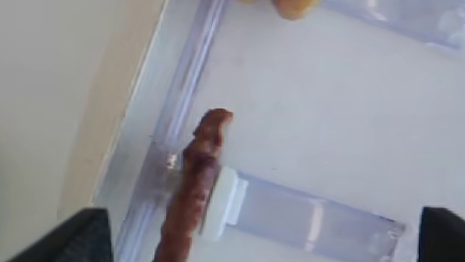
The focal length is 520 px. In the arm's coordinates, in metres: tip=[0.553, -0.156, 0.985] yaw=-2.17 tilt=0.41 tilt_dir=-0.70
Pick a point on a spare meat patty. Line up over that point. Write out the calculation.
Spare meat patty: at (189, 200)
Going straight down, the gripper lands at: (247, 184)
Error right in the image ≈ -0.027 m
Error up in the image ≈ -0.001 m
Image right, in the arm's axes = (cos(yaw), sin(yaw)) = (cos(-2.17), sin(-2.17)) = (-0.564, -0.826)
Image up, in the arm's axes = (-sin(yaw), cos(yaw)) = (0.826, -0.564)
Move = error right × image right + error up × image up = -0.027 × (-0.564, -0.826) + (-0.001) × (0.826, -0.564) = (0.014, 0.023) m
New position = tip + move = (0.553, -0.156) + (0.014, 0.023) = (0.567, -0.133) m
Distance to move = √(0.014² + 0.023²) = 0.027 m
Lined up before moving (within 0.02 m)? 0.027 ≥ 0.02, so no
